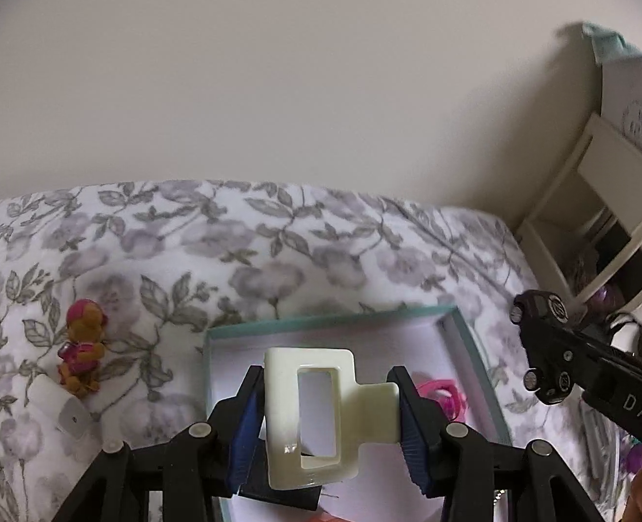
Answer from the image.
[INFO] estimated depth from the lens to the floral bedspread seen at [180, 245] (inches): 11.4
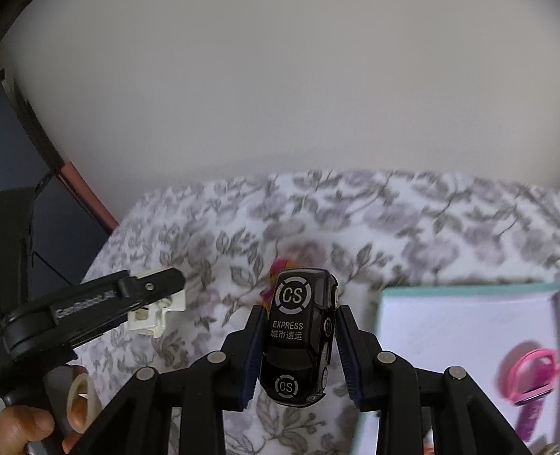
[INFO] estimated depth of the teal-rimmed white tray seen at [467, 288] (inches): 6.8
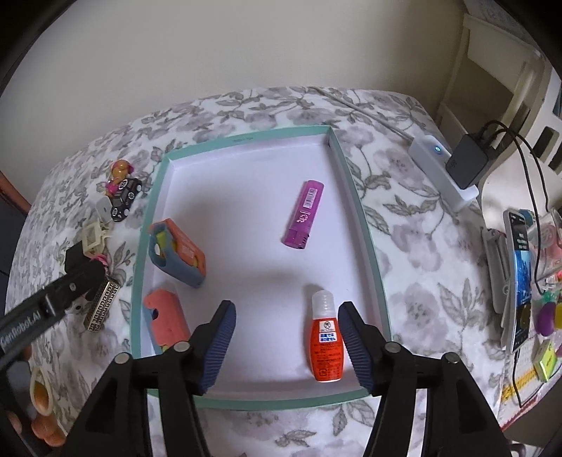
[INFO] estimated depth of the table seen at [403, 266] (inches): 7.7
